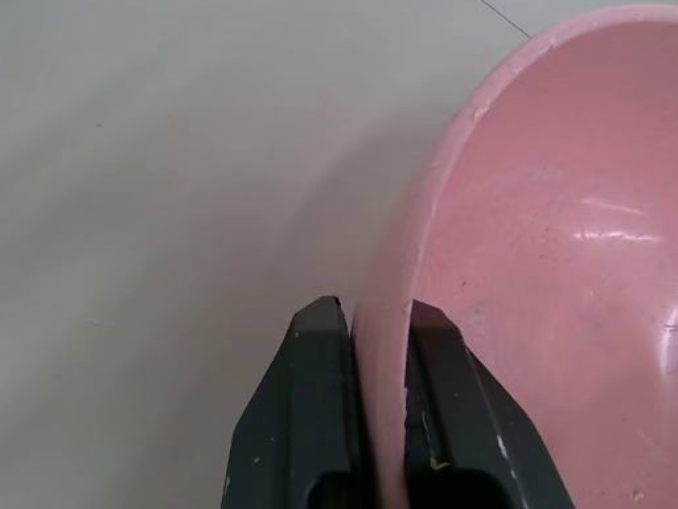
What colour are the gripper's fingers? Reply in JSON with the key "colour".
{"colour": "black"}
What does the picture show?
A close-up of a dark gripper with its two fingers on either side of the rim of a shiny pink bowl, above a plain pale surface.
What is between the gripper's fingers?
The rim of the bowl is between the gripper's fingers.
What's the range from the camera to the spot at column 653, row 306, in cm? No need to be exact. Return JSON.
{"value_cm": 14}
